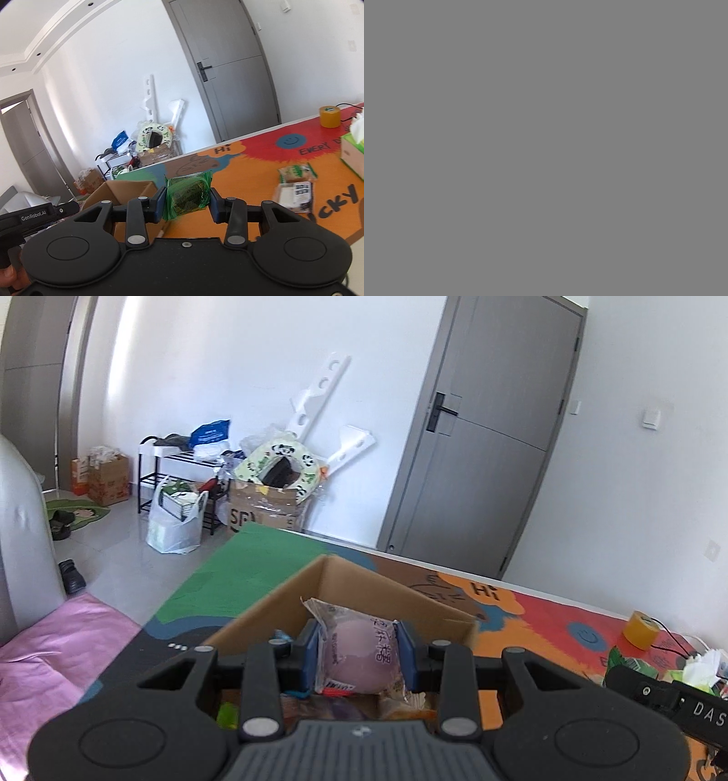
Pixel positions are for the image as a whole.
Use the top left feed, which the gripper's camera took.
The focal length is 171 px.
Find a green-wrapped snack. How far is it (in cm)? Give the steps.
Position in the image: (187, 195)
Endpoints: (183, 176), (191, 212)
Apparent size = sqrt((191 - 183)**2 + (212 - 176)**2) = 37 px
True size ~ 2.8 cm
Depth = focal length * true size / apparent size = 171 * 2.8 / 37 = 12.9 cm
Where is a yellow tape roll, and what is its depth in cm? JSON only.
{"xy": [330, 115], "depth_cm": 36.7}
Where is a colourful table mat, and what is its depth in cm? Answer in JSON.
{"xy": [249, 189], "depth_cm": 32.7}
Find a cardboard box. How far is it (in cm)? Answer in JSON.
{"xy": [118, 190], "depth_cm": 35.5}
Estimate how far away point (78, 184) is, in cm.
230.0
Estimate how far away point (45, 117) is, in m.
1.99
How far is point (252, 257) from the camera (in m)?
0.05
